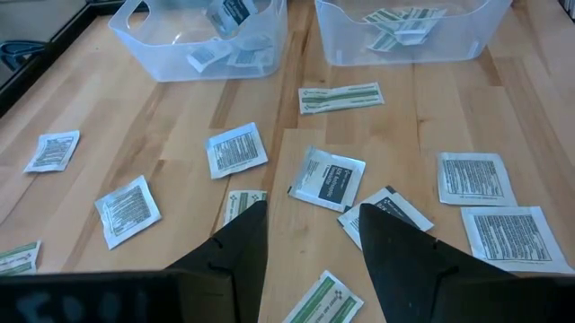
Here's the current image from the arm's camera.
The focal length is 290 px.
Question: How far away from the viewer does the spot at <257, 17> sit?
a: 0.296 m
b: 0.201 m
c: 0.434 m
d: 0.638 m
Answer: a

Question: The spot at <482, 45> — depth?
a: 0.448 m
b: 0.215 m
c: 0.311 m
d: 0.645 m
Answer: c

Question: distance camera the spot at <453, 91>
a: 0.300 m
b: 0.145 m
Answer: a

